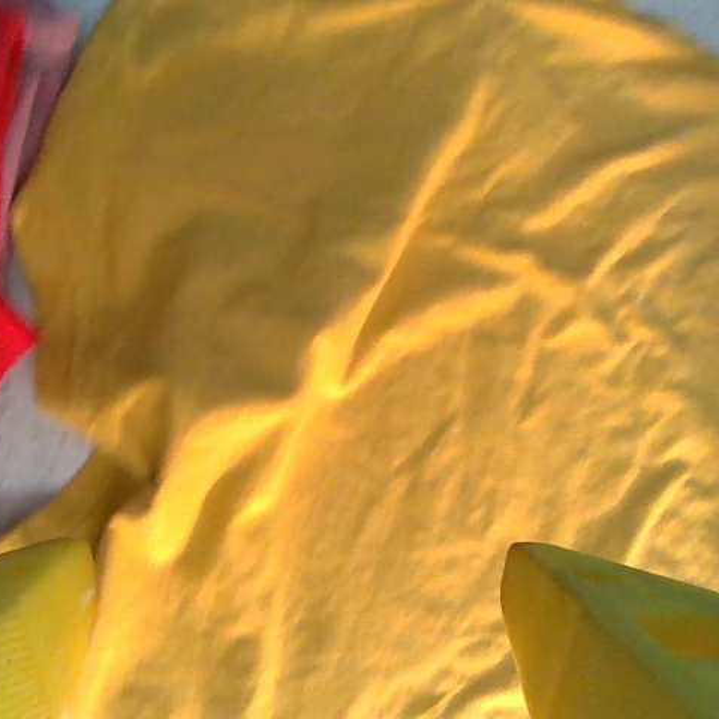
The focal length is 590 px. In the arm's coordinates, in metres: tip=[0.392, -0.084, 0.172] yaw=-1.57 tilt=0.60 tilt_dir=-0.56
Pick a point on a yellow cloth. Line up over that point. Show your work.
Yellow cloth: at (400, 276)
Spot straight below the gripper: (180, 459)
Gap right in the picture ≈ 0.108 m
Gap up in the picture ≈ 0.078 m
Picture right, in the arm's axes = (cos(yaw), sin(yaw)) = (cos(-1.57), sin(-1.57)) = (0.001, -1.000)
Picture up, in the arm's axes = (-sin(yaw), cos(yaw)) = (1.000, 0.001)
Move = gap right × picture right + gap up × picture up = 0.108 × (0.001, -1.000) + 0.078 × (1.000, 0.001) = (0.078, -0.108) m
Goal = tip + move = (0.392, -0.084) + (0.078, -0.108) = (0.470, -0.192) m
Distance to move = √(0.078² + (-0.108)²) = 0.133 m
Already lined up (within 0.02 m)? 0.133 ≥ 0.02, so no
